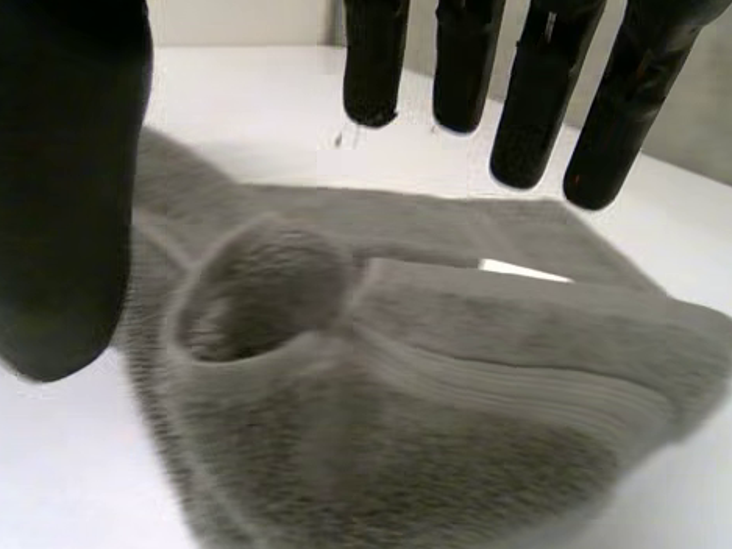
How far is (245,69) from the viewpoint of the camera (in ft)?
2.477

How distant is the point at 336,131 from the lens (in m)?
0.572

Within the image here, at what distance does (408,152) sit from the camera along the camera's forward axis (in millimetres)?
550

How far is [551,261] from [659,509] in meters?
0.195

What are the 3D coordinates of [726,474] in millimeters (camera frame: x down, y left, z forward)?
(80, -143, 241)

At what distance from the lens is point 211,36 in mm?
863

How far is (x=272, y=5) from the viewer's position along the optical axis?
0.908m

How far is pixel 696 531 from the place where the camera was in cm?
21.3

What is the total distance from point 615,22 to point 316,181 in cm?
43.2

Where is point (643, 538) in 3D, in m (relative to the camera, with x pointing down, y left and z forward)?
(0.091, -0.095, 0.207)

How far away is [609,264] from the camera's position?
0.400 metres

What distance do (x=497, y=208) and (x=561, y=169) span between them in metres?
0.163

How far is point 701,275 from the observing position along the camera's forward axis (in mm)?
414

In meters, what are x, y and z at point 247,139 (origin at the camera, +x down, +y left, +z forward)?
(-0.112, 0.099, 0.516)

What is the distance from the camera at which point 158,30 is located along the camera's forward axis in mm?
810
